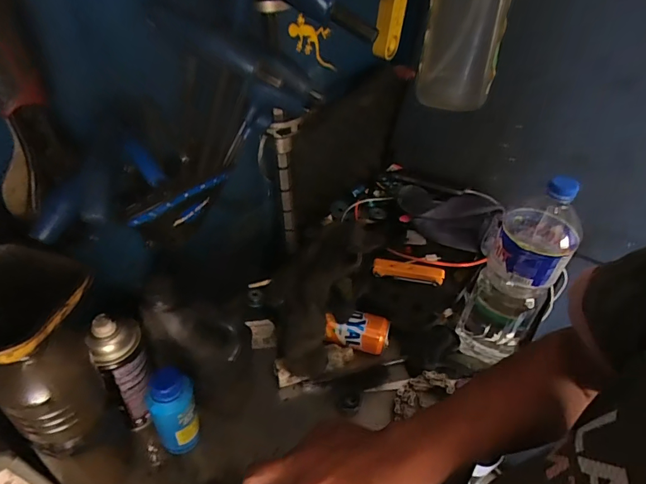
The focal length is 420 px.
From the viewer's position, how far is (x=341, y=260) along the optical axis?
0.637m

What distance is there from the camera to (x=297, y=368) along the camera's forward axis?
0.573 meters

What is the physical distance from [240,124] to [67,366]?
11.12 inches

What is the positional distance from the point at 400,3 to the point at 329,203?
35.4 centimetres

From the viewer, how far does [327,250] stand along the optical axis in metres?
0.643

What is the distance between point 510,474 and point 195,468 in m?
0.365

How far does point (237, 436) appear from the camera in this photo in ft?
1.763

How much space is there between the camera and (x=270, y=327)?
67.1 centimetres

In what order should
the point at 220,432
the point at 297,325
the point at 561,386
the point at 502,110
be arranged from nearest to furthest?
the point at 561,386 → the point at 220,432 → the point at 297,325 → the point at 502,110

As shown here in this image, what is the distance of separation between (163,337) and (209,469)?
18.1 cm

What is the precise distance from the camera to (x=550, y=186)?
0.462 metres

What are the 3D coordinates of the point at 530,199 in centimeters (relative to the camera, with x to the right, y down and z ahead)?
(45.5, -9.4, 91.3)

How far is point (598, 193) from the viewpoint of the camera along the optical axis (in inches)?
28.00

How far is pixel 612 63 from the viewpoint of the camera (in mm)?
664

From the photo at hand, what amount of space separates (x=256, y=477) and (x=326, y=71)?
1.762 ft

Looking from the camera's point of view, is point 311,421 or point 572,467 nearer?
point 572,467

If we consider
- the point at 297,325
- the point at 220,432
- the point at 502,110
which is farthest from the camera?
the point at 502,110

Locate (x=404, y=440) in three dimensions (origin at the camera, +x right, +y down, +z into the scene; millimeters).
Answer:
(69, 167, 349)

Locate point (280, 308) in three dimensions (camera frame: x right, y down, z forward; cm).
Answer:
(-6.4, 10.0, 62.8)

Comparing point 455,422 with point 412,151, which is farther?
point 412,151

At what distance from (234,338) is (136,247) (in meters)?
0.152

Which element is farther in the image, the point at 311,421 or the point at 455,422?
the point at 311,421

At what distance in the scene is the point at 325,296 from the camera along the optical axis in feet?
2.047
